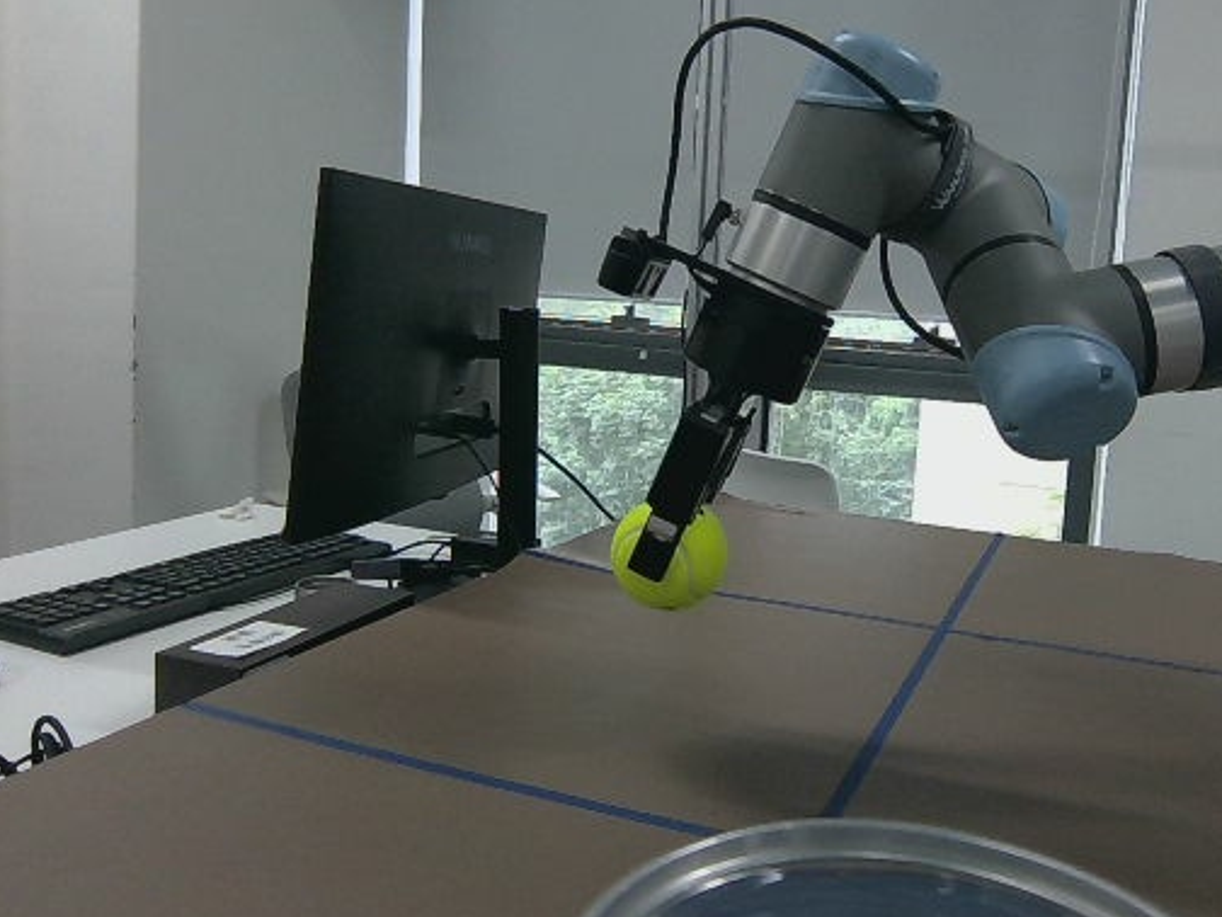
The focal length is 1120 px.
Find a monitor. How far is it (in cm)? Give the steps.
Pixel: (418, 272)
Endpoints: (409, 508), (422, 188)
Apparent size = √((422 − 409)² + (508 − 188)²) = 320 px
True size ≈ 31.3 cm
Distance from the camera = focal length × true size / apparent size = 1120 × 31.3 / 320 = 109.5 cm
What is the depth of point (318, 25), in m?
2.489
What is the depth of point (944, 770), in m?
0.665
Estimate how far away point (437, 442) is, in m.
1.157
